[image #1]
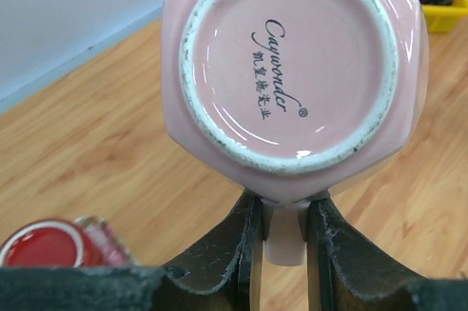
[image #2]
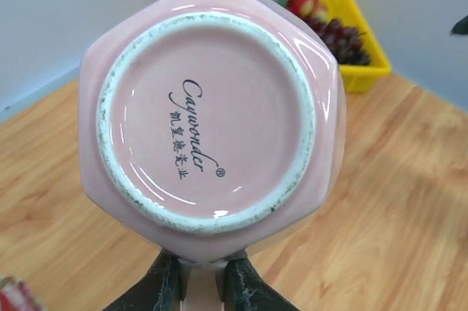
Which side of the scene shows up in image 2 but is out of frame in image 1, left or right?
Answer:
right
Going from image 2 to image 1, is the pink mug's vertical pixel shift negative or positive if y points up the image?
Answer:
positive
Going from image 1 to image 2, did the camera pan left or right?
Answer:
right
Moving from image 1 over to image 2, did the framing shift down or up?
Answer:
up
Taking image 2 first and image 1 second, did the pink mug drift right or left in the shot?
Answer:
right
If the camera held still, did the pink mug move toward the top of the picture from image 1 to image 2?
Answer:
no
